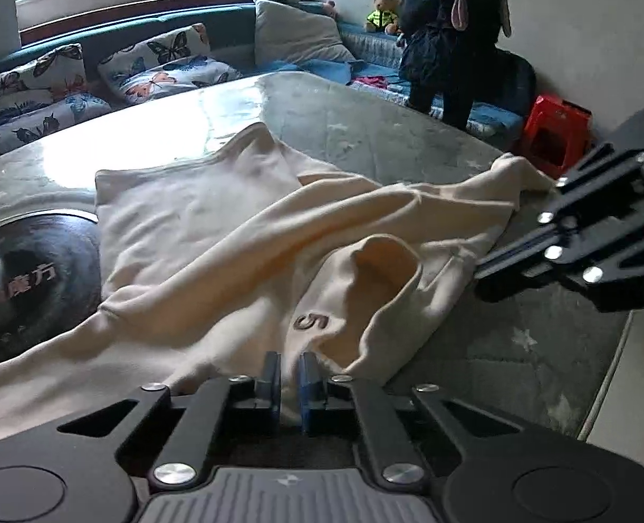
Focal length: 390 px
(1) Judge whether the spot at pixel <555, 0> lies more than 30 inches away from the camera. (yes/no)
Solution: yes
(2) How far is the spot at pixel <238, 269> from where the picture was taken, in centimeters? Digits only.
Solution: 22.7
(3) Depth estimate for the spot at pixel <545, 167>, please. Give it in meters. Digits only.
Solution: 1.588
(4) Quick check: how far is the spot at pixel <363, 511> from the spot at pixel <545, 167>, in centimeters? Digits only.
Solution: 192.1
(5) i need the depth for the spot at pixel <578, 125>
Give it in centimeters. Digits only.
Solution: 141.3
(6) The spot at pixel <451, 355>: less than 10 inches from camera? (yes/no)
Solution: yes
